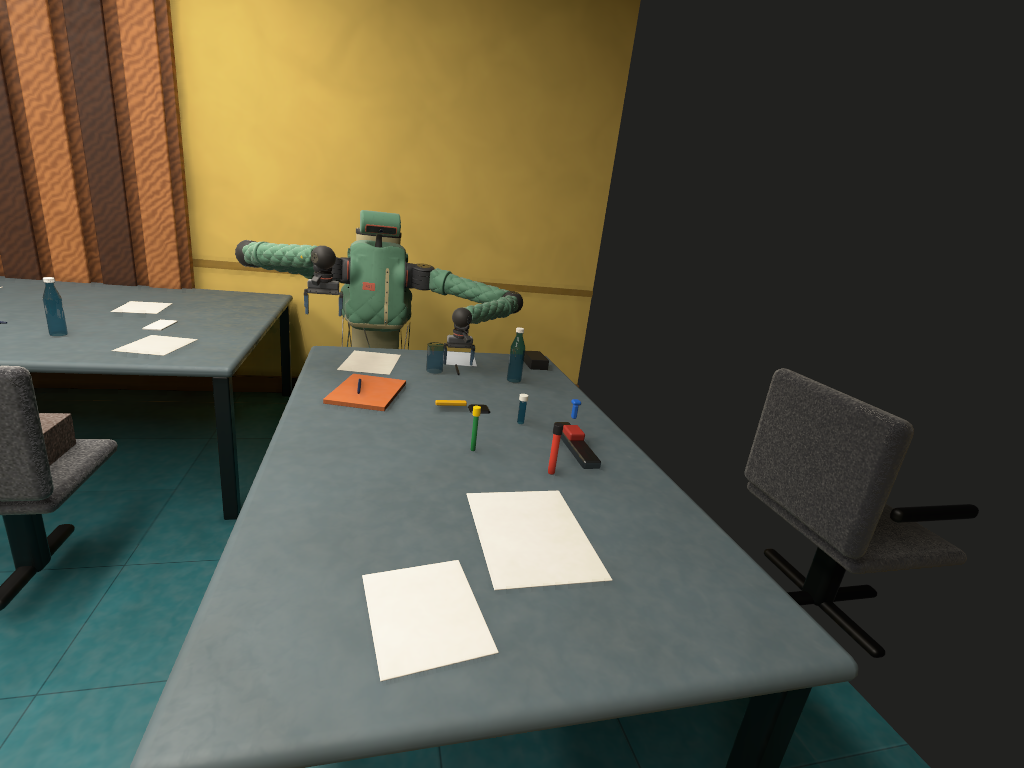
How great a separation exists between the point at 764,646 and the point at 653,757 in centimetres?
77.6

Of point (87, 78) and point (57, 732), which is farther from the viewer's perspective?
point (87, 78)

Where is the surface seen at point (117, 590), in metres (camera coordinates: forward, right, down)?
(1.824, -1.411, 0.738)

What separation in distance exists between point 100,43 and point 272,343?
6.050 feet

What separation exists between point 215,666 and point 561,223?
352.0cm

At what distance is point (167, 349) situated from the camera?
7.001ft

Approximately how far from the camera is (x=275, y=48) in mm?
3035

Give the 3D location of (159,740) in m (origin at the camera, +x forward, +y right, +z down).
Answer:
(0.685, -0.473, 0.479)

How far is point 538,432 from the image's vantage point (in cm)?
177.9

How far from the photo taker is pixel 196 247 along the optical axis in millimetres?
3292

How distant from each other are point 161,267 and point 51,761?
2718 millimetres

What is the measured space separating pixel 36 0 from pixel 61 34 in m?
0.152

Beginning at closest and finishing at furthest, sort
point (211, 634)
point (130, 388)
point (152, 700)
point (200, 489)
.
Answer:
point (211, 634)
point (152, 700)
point (200, 489)
point (130, 388)

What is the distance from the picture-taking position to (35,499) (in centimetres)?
151.2

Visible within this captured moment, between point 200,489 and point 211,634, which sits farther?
point 200,489

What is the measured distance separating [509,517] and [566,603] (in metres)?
0.297

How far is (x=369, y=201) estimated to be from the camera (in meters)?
3.440

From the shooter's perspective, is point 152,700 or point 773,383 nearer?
point 152,700

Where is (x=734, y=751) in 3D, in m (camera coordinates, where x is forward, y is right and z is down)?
(1.126, 0.491, 0.811)

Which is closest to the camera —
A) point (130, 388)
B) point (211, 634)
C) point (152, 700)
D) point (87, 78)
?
point (211, 634)

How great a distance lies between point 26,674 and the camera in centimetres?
149.5

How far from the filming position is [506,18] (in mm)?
3263

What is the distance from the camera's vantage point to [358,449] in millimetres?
1514
